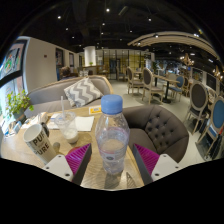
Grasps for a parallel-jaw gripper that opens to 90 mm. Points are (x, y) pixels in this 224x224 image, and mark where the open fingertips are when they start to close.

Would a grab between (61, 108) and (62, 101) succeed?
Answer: Yes

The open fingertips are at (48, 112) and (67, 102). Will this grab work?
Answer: Yes

